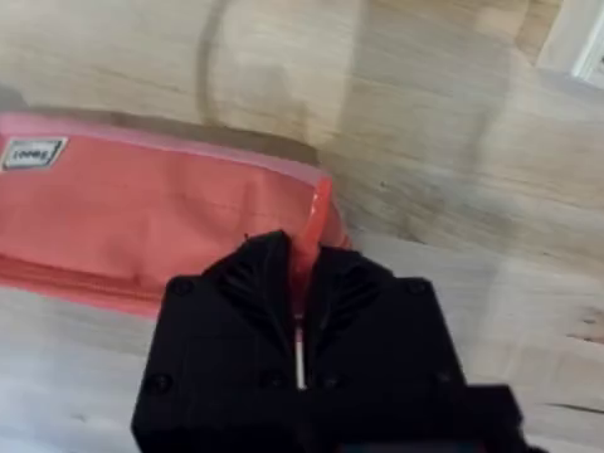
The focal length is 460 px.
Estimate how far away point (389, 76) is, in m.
0.255
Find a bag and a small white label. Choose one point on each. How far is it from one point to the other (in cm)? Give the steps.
Bag: pixel (120, 206), depth ~ 22.0 cm
Small white label: pixel (30, 152), depth ~ 23.4 cm
Gap across the image ~ 5.8 cm
Depth gap = 23.4 - 22.0 = 1.4 cm
Distance = sqrt(gap across the image**2 + depth gap**2) = sqrt(5.8**2 + 1.4**2) = 6.0 cm
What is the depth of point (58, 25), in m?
0.253
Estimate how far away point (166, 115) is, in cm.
26.9
